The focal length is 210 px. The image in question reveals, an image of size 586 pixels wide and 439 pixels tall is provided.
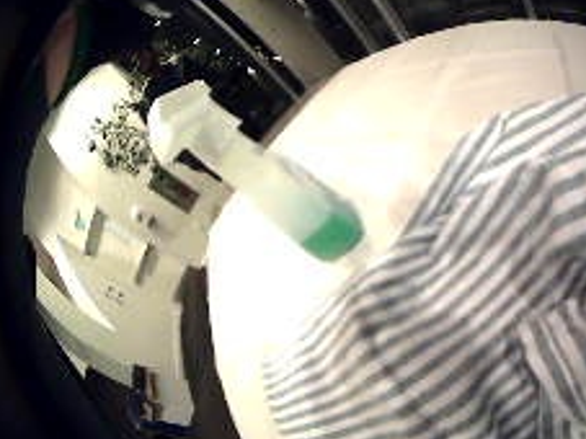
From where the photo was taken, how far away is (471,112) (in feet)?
0.498

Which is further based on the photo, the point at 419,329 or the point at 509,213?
the point at 419,329

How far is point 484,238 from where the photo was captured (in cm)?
8.1

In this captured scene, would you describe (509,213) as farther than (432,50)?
No

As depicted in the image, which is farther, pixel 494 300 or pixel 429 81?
pixel 429 81

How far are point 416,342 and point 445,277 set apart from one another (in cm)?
4.1

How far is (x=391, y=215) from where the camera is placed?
176mm

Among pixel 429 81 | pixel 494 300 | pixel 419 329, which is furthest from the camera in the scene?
pixel 429 81

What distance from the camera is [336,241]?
0.587ft

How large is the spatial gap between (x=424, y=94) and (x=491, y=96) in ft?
0.379

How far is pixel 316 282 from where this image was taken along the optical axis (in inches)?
8.12

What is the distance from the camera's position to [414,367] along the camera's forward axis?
0.078 m

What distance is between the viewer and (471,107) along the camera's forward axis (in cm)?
15.5

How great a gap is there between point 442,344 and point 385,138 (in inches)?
9.77

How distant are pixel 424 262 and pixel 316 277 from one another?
0.383 ft

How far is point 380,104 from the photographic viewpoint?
317 mm

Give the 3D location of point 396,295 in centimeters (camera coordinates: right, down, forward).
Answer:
(6.0, 4.8, 11.2)

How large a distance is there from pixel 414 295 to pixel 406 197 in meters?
0.098

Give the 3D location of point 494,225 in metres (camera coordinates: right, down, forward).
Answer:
(0.102, 0.007, 0.074)

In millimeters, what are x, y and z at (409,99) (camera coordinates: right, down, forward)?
(175, -187, 257)

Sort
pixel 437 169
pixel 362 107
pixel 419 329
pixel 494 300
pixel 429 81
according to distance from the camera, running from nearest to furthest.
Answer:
1. pixel 494 300
2. pixel 419 329
3. pixel 437 169
4. pixel 429 81
5. pixel 362 107

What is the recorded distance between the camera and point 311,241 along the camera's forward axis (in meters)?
0.181

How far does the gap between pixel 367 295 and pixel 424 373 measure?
60 millimetres
